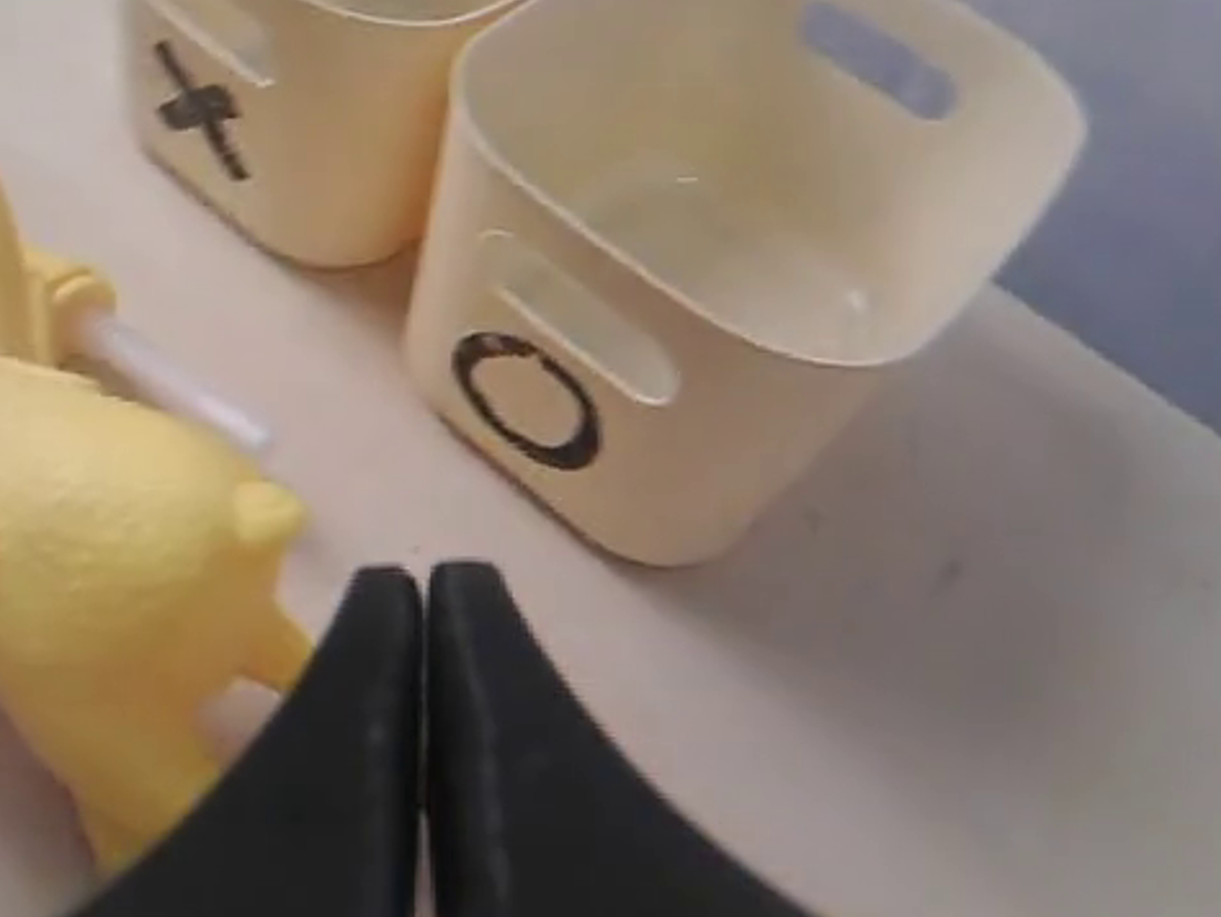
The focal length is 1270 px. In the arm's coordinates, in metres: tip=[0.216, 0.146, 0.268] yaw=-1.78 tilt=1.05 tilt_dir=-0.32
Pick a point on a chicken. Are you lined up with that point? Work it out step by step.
Chicken: pixel (47, 529)
Where the gripper would land, going straight down: below the picture
Offset right in the picture ≈ -0.055 m
Offset up in the picture ≈ 0.096 m
Picture right, in the arm's axes = (cos(yaw), sin(yaw)) = (cos(-1.78), sin(-1.78)) = (-0.208, -0.978)
Picture up, in the arm's axes = (-sin(yaw), cos(yaw)) = (0.978, -0.208)
Move = offset right * picture right + offset up * picture up = -0.055 * (-0.208, -0.978) + 0.096 * (0.978, -0.208) = (0.105, 0.034) m
New position = tip + move = (0.216, 0.146) + (0.105, 0.034) = (0.321, 0.180) m
Length of the move = sqrt(0.105^2 + 0.034^2) = 0.110 m
Lined up (within 0.02 m)? 0.110 >= 0.02, so no
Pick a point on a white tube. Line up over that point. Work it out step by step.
White tube: pixel (160, 379)
Where the gripper would land, going straight down: below the picture
Offset right in the picture ≈ -0.042 m
Offset up in the picture ≈ 0.237 m
Picture right, in the arm's axes = (cos(yaw), sin(yaw)) = (cos(-1.78), sin(-1.78)) = (-0.208, -0.978)
Picture up, in the arm's axes = (-sin(yaw), cos(yaw)) = (0.978, -0.208)
Move = offset right * picture right + offset up * picture up = -0.042 * (-0.208, -0.978) + 0.237 * (0.978, -0.208) = (0.241, -0.008) m
New position = tip + move = (0.216, 0.146) + (0.241, -0.008) = (0.457, 0.138) m
Length of the move = sqrt(0.241^2 + (-0.008)^2) = 0.241 m
Lined up before moving (within 0.02 m)? 0.241 >= 0.02, so no
